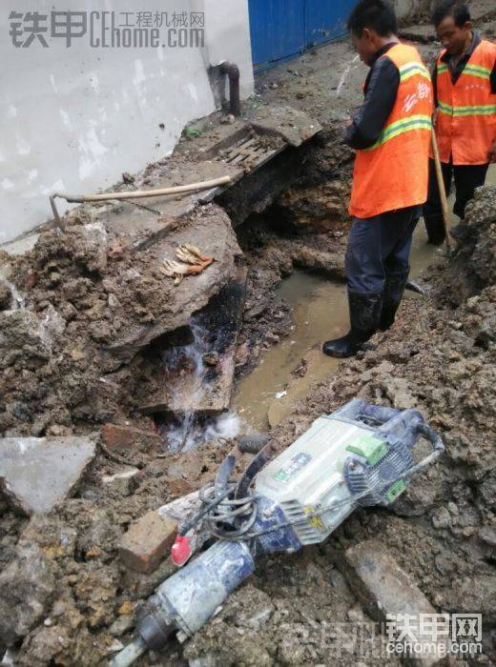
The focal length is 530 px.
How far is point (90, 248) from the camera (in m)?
3.662
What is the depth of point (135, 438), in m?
3.334
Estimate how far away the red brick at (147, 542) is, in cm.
203.3
